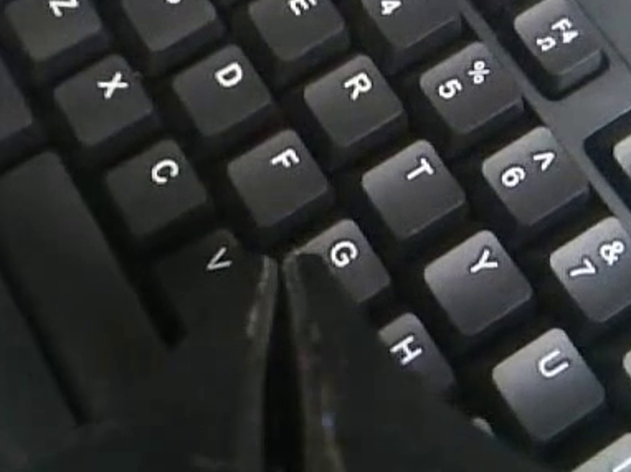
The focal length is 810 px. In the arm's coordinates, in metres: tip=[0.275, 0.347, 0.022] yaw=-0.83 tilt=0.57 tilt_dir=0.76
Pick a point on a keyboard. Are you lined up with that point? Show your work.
Keyboard: at (134, 28)
Spot straight below the gripper: (276, 350)
Gap right in the image ≈ -0.027 m
Gap up in the image ≈ 0.057 m
Image right, in the arm's axes = (cos(yaw), sin(yaw)) = (cos(-0.83), sin(-0.83)) = (0.675, -0.738)
Image up, in the arm's axes = (-sin(yaw), cos(yaw)) = (0.738, 0.675)
Move = gap right · image right + gap up · image up = -0.027 · (0.675, -0.738) + 0.057 · (0.738, 0.675) = (0.024, 0.058) m
New position = tip + move = (0.275, 0.347) + (0.024, 0.058) = (0.299, 0.405) m
Length of the move = √(0.024² + 0.058²) = 0.063 m
Lined up (within 0.02 m)? 0.063 ≥ 0.02, so no
